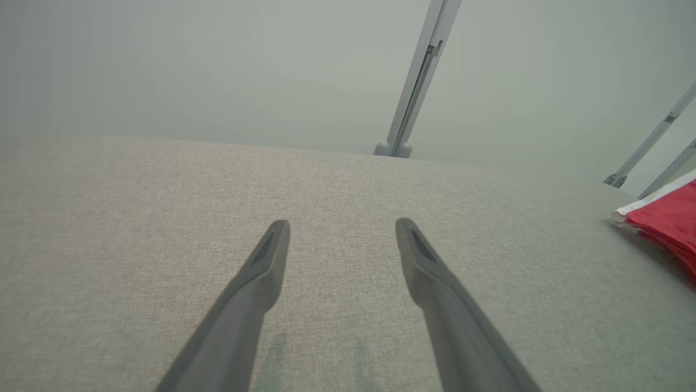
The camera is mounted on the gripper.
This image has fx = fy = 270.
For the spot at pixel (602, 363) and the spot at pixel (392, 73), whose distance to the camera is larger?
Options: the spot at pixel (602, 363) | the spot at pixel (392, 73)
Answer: the spot at pixel (392, 73)
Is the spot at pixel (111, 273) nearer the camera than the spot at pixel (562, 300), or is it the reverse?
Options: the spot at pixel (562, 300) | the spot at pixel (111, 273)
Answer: the spot at pixel (111, 273)
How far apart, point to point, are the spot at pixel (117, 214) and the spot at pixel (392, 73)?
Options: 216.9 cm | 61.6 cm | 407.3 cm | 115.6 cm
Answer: 61.6 cm
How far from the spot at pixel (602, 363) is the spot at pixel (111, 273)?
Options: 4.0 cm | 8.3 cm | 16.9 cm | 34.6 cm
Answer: 34.6 cm
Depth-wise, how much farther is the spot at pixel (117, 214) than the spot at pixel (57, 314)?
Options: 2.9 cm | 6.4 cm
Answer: 6.4 cm
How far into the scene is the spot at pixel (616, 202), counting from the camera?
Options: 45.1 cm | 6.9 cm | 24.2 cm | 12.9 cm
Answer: 45.1 cm
